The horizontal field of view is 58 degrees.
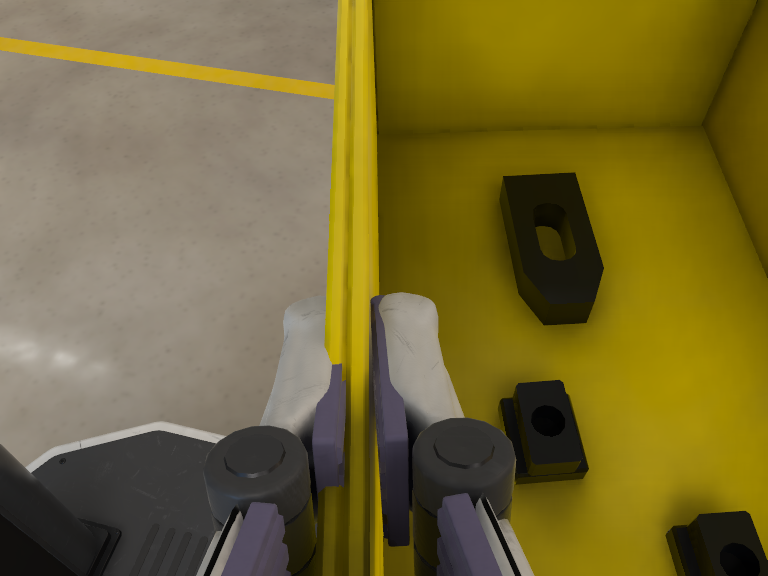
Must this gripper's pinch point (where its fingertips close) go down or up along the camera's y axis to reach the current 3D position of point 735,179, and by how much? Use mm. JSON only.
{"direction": "up", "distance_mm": 65}

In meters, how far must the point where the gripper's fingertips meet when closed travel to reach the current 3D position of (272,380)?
1.189

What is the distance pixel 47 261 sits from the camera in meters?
1.485

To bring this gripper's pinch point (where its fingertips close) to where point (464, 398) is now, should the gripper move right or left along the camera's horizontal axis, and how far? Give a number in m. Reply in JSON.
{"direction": "right", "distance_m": 0.032}

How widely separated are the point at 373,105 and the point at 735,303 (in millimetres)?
156

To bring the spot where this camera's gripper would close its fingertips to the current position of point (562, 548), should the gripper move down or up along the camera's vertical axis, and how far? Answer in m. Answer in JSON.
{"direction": "down", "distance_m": 0.061}

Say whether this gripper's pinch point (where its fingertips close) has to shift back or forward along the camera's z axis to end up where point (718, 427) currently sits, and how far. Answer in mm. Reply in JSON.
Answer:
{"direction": "forward", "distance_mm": 100}

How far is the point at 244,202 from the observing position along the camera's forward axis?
158.5 cm

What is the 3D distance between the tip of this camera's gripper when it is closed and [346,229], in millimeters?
31

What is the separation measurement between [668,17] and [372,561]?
252mm

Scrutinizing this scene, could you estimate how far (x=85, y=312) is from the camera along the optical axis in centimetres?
140.0

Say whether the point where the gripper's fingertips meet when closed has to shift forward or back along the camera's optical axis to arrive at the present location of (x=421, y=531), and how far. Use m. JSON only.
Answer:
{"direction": "back", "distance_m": 0.032}

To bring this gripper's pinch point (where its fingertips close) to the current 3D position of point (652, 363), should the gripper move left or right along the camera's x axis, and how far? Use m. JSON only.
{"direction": "right", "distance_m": 0.101}

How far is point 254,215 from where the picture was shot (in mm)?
1559

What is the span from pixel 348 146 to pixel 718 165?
220 millimetres

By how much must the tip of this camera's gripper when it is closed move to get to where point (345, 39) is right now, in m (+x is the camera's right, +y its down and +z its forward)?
(-0.006, -0.082, 0.041)

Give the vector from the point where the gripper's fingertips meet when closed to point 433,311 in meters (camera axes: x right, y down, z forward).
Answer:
(0.014, -0.014, 0.000)

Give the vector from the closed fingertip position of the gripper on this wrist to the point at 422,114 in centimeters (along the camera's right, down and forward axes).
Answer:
(2.2, -9.8, 18.0)

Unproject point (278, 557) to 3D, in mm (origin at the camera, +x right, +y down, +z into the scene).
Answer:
(-14, 37, 94)

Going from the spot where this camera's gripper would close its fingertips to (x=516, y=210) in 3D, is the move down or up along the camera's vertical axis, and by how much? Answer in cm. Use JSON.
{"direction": "up", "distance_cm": 5.0}
